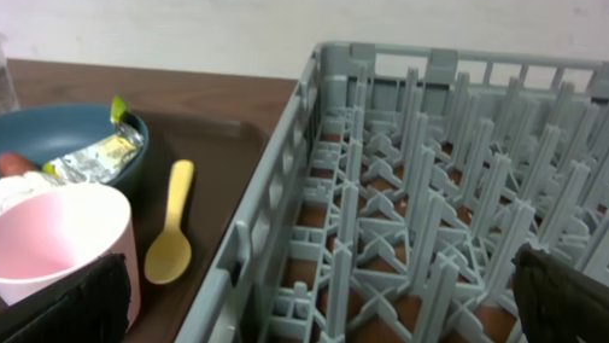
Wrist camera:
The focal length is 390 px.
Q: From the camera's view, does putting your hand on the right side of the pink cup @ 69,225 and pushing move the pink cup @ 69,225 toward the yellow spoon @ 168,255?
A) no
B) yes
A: A
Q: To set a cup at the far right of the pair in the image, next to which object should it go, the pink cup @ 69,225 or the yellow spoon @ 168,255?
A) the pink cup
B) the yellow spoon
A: B
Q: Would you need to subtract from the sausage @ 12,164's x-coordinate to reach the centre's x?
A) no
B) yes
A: A
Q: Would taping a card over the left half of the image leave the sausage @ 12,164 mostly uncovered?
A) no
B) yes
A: A
